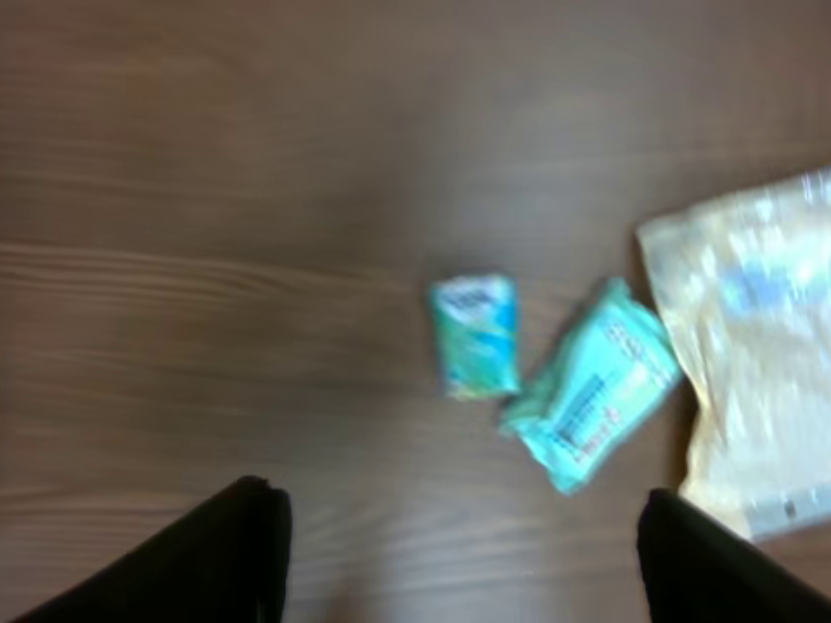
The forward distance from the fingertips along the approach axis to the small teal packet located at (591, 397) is 23 centimetres.
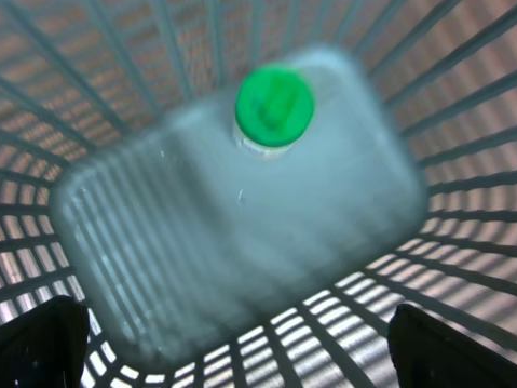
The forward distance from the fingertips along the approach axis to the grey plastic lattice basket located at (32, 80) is 16 centimetres.
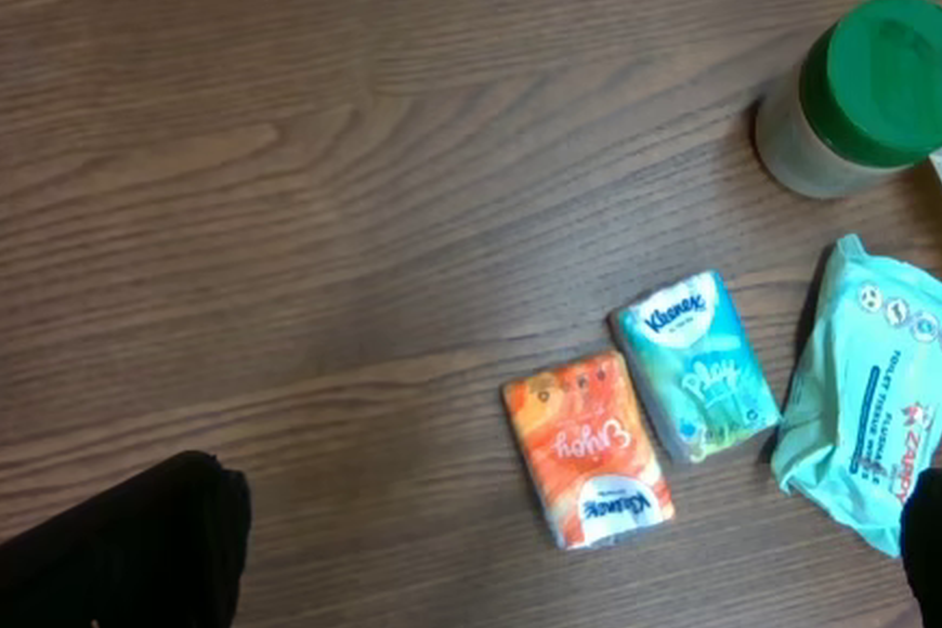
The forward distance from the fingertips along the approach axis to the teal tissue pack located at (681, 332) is 19 centimetres.
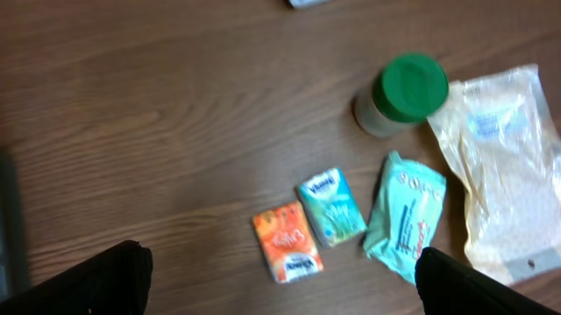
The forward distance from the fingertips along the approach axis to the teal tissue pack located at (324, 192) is 18 centimetres.
